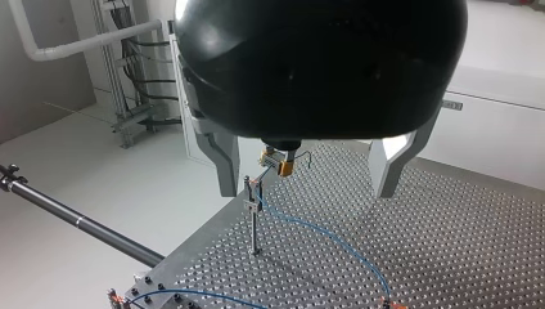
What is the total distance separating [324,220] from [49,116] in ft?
8.324

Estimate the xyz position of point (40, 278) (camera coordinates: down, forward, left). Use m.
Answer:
(0.466, 1.581, 0.949)

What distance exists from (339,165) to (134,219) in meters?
1.226

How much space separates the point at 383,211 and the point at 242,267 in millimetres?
338

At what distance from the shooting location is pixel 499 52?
1.215m

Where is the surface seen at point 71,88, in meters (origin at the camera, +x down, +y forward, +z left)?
(-0.527, 2.770, 1.443)

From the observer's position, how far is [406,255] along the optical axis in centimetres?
74.0

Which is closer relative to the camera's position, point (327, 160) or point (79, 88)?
point (327, 160)

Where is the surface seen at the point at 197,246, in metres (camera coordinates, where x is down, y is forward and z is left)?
(0.160, 0.752, 0.151)

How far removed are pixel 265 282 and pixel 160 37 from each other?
194.6cm

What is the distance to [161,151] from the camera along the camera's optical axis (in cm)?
239.7

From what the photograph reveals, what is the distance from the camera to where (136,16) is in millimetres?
2238

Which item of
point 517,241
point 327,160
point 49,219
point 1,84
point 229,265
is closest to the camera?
point 229,265

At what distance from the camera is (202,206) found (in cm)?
194.6

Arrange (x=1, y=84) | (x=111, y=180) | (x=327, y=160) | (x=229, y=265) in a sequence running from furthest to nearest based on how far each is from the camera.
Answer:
(x=1, y=84) → (x=111, y=180) → (x=327, y=160) → (x=229, y=265)

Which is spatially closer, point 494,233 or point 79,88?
point 494,233

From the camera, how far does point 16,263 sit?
1645 millimetres

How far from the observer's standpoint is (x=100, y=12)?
2043 mm

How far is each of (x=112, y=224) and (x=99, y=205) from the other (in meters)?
0.185

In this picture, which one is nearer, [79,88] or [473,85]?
[473,85]

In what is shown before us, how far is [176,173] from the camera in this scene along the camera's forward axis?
7.208 ft

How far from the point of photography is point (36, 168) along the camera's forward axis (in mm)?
2236

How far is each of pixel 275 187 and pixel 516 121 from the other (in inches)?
34.68
